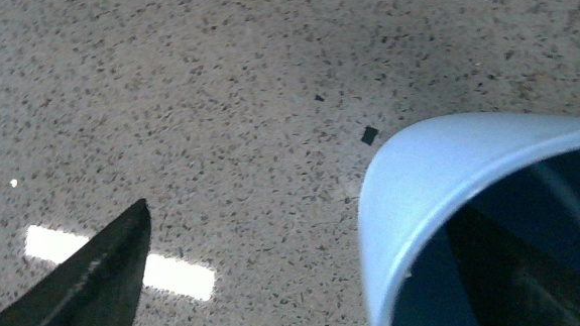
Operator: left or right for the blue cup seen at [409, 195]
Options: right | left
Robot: right
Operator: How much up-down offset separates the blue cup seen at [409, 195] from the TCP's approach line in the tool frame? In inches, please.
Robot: Up by 0.7 inches
